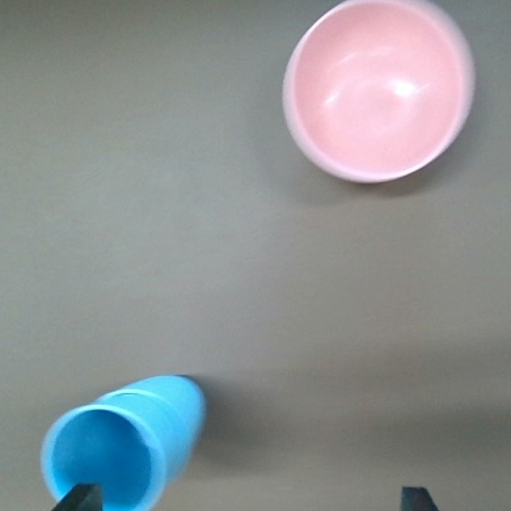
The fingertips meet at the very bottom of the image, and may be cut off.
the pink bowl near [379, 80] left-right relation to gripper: Right
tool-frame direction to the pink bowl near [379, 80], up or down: Up
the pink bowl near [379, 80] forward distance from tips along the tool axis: 28.1 centimetres
